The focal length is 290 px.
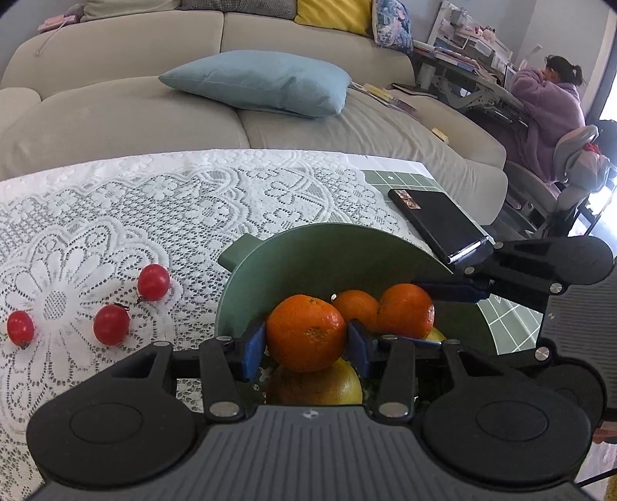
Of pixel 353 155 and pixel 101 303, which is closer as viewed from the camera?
pixel 101 303

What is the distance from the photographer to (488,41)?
1.127 metres

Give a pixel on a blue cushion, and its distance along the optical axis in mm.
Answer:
(258, 83), 549 mm

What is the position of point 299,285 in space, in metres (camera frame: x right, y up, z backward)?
(-0.009, -0.023, -0.236)

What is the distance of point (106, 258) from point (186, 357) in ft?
0.744

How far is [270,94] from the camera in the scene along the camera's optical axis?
56.6 cm

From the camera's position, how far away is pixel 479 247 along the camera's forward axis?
1.312 ft

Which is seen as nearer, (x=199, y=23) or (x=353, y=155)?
(x=353, y=155)

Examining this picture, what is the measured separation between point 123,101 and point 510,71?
1.992m

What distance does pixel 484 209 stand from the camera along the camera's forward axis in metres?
0.961

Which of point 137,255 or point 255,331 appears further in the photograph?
point 137,255

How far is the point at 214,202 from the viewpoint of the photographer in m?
0.342

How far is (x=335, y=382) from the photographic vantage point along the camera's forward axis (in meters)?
0.144

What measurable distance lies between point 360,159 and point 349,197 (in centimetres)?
16.0

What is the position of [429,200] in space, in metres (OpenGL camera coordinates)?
(0.206, 0.097, -0.462)

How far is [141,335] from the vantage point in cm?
20.4

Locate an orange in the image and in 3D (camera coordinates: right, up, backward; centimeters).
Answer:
[307, 332], at (-0.2, -3.7, -13.9)

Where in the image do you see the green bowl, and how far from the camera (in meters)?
(328, 235), 0.227 meters

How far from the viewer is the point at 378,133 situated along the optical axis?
2.250ft

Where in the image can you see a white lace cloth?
[154,216]

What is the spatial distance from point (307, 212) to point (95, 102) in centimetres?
63.7

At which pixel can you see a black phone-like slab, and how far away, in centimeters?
(440, 227), 40.7 centimeters
